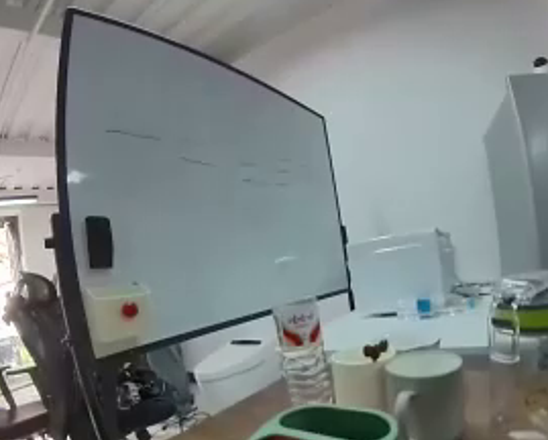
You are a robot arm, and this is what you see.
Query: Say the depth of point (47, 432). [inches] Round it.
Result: about 51 in
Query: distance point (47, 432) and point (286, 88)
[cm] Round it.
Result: about 277 cm
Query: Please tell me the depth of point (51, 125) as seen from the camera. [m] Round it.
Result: about 3.46 m
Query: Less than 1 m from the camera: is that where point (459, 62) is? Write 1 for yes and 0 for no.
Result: 0
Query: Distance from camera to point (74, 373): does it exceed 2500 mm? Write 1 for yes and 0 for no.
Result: 0
